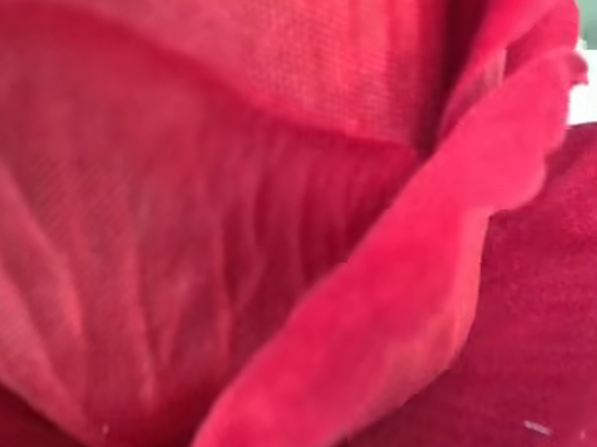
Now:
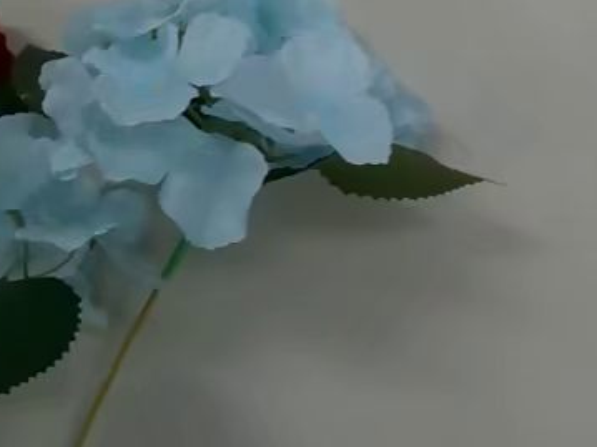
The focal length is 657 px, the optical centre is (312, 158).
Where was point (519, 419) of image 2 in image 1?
out of view
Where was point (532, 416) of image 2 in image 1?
out of view
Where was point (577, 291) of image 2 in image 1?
out of view
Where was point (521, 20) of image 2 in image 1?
out of view
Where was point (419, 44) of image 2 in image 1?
out of view
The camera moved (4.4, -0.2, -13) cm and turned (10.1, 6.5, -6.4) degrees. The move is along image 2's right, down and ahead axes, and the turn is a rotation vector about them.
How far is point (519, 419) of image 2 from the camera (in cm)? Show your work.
Same point in image 1: out of view, so can't triangulate
Estimated depth ~ 27.5 cm
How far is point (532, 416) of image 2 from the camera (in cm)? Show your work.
Same point in image 1: out of view, so can't triangulate
Estimated depth ~ 27.4 cm
